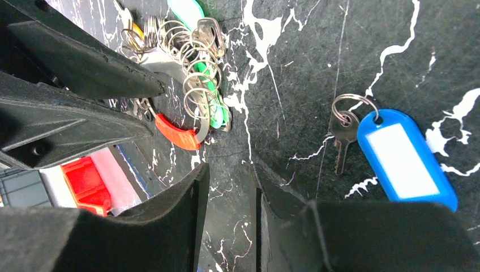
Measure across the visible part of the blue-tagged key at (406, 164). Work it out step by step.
Real span ≈ 2.2 cm
Edges: (379, 180), (431, 151)
Span in pixels = √((431 − 379)² + (180 − 151)²) = 60 px
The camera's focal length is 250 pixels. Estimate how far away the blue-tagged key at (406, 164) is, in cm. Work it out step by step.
Depth = focal length × real span / span in pixels = 250 × 2.2 / 60 = 9.2 cm
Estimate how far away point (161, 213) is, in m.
0.070
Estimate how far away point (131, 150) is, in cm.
38.7
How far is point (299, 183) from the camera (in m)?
0.143
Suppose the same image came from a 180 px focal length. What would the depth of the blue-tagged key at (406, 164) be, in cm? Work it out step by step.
Depth = focal length × real span / span in pixels = 180 × 2.2 / 60 = 6.6 cm
